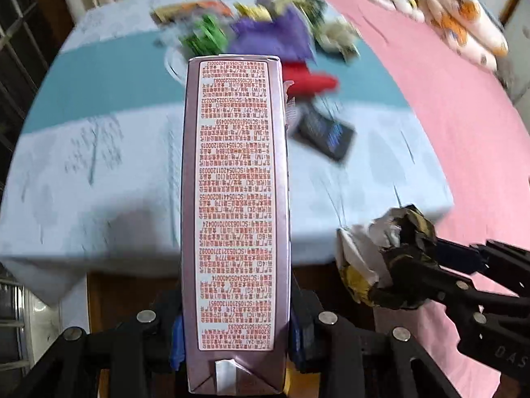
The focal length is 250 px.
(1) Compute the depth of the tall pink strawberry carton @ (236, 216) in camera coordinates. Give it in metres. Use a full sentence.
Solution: Along the camera's viewing axis, the tall pink strawberry carton @ (236, 216) is 0.080m out.
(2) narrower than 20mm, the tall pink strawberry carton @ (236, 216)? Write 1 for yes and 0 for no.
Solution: 0
